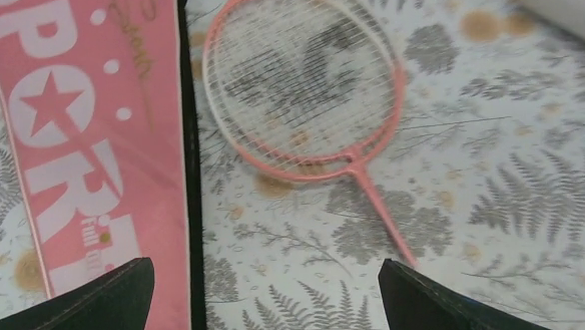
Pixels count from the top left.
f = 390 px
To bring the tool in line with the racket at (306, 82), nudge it right.
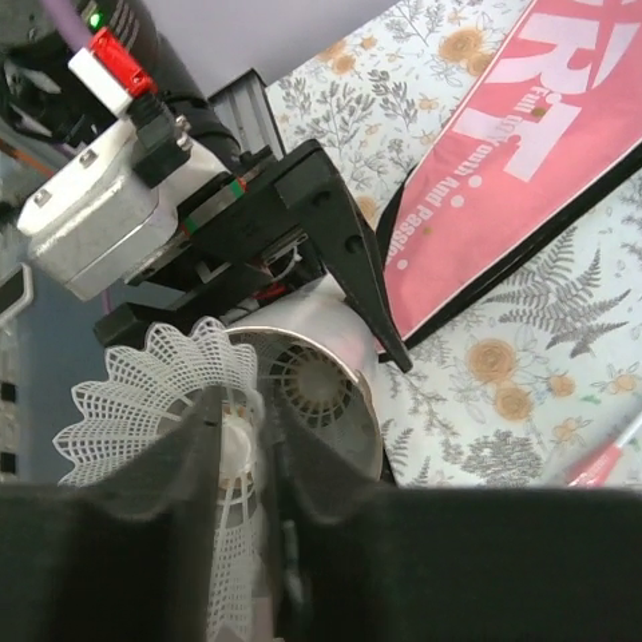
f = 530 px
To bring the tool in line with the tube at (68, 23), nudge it left.
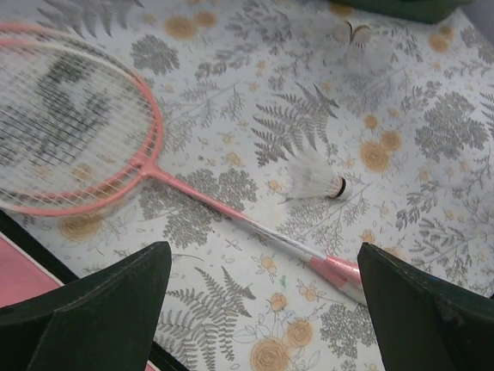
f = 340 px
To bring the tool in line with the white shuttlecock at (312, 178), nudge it right.
